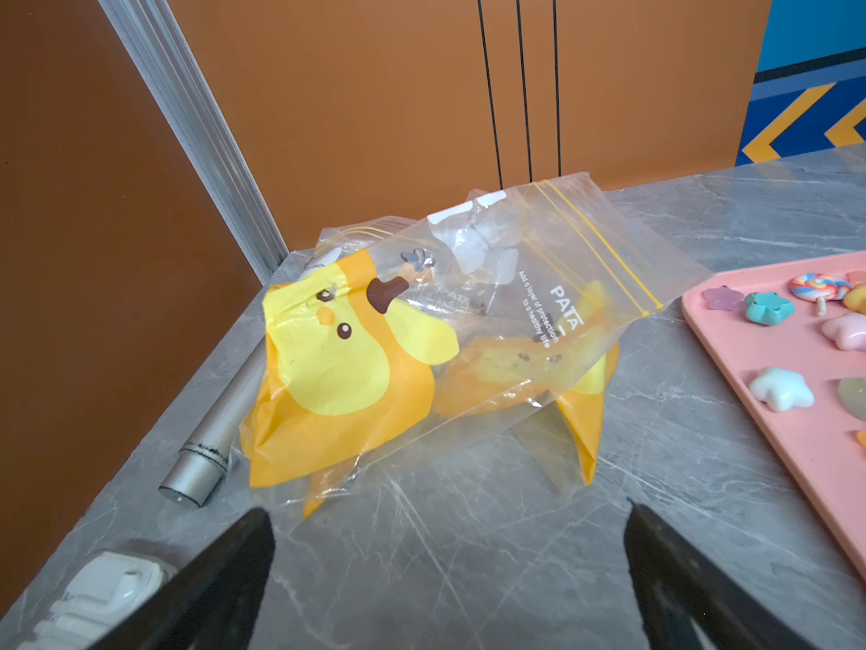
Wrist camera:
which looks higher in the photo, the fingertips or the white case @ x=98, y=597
In the photo, the fingertips appear higher than the white case @ x=98, y=597.
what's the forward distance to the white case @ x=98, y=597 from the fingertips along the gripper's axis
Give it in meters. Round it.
0.04 meters.
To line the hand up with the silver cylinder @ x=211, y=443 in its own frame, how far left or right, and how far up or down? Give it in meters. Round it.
The alignment correction needed for the silver cylinder @ x=211, y=443 in gripper coordinates is 0.14 meters to the left and 0.07 meters down.
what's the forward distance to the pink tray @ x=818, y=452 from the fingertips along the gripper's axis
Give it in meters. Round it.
0.06 meters.
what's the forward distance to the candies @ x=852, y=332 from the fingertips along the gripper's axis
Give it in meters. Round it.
0.11 meters.
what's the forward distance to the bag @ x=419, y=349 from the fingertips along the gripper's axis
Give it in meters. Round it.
0.10 meters.
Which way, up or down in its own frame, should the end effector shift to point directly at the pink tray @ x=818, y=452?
To aim directly at the pink tray @ x=818, y=452, the end effector must shift, in its own frame, down.
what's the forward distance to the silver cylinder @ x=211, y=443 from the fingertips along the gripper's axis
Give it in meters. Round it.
0.10 meters.
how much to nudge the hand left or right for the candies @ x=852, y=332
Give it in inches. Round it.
Roughly 9 inches to the right for the candies @ x=852, y=332.
